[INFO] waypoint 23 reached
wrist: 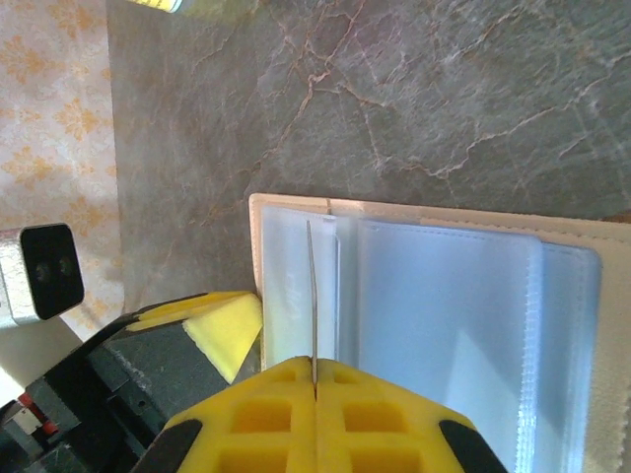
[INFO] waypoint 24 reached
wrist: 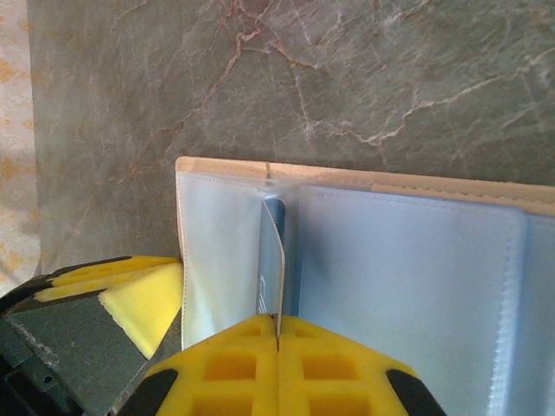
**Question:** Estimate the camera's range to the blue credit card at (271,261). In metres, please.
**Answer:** approximately 0.118 m

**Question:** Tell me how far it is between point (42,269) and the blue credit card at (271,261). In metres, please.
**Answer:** approximately 0.482 m

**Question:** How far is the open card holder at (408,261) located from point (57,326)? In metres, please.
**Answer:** approximately 0.135 m

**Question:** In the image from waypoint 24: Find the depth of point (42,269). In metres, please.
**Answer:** approximately 0.465 m

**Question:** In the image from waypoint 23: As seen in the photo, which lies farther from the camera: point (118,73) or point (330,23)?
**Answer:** point (118,73)

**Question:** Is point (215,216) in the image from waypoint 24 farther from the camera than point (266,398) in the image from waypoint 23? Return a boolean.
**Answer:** true

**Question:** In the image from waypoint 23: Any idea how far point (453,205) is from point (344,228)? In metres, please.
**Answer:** approximately 0.045 m

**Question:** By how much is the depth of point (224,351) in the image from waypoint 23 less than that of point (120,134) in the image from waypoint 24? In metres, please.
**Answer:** 0.059 m

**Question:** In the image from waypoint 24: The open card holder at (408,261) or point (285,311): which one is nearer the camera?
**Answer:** the open card holder at (408,261)

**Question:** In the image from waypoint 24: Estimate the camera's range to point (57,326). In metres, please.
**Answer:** approximately 0.134 m

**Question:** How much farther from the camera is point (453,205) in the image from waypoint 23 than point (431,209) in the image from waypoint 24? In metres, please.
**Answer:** 0.027 m

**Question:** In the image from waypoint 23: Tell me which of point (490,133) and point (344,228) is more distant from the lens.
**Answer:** point (344,228)

